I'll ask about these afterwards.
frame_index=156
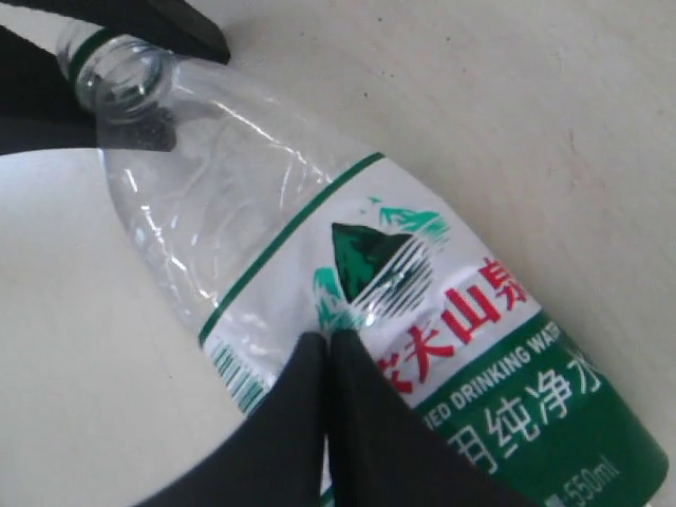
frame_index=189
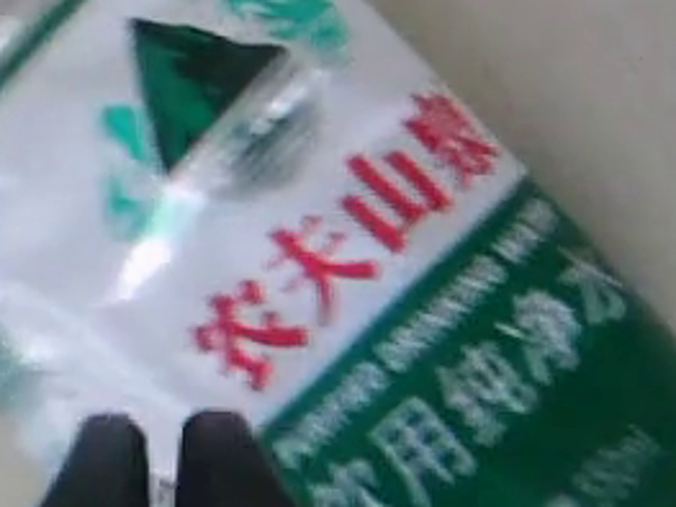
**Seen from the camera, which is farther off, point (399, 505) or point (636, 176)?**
point (636, 176)

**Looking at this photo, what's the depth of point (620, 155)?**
about 7.0 in

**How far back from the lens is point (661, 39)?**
about 6.7 in

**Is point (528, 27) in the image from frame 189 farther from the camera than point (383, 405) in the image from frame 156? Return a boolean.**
true

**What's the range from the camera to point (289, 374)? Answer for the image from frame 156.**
about 3.7 in

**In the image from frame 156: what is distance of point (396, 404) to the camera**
about 3.4 in

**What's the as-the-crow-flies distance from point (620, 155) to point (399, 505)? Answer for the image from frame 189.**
about 2.3 in

